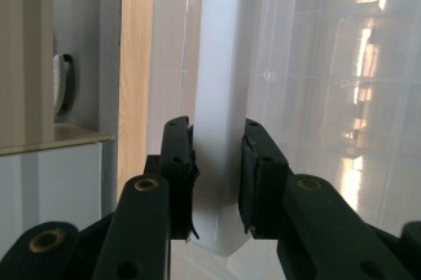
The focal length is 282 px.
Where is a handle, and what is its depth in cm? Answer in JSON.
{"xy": [218, 130], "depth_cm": 9.2}
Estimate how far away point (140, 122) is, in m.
0.475
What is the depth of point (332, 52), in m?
0.268
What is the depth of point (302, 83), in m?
0.290
